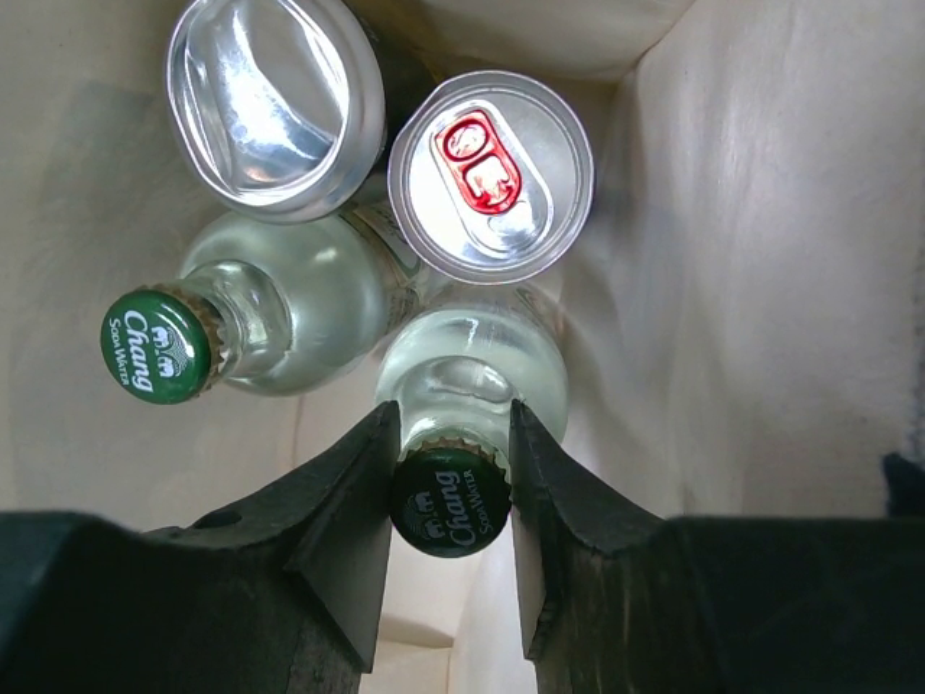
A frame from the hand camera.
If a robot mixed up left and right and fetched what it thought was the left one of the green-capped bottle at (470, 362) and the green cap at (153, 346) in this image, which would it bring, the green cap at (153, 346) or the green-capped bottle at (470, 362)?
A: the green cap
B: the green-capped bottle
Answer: B: the green-capped bottle
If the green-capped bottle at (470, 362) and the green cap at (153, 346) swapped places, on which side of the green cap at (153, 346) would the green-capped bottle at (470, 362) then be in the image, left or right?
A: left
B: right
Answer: A: left
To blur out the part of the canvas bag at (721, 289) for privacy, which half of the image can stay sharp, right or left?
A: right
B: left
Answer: B: left
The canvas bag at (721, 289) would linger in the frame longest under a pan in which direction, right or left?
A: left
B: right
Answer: B: right
